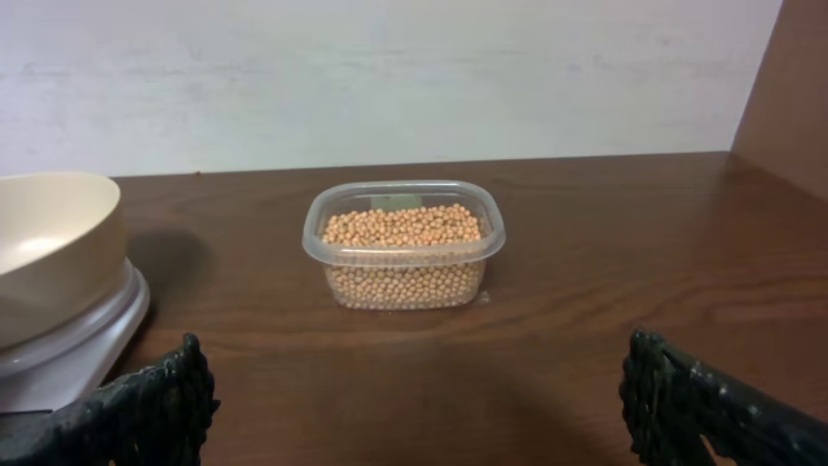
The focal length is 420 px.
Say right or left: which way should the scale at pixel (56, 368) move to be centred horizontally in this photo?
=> right
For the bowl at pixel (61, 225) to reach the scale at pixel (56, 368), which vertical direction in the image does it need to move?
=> down
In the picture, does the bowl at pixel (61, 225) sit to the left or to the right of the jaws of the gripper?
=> left
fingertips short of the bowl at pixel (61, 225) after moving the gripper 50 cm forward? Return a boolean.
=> False
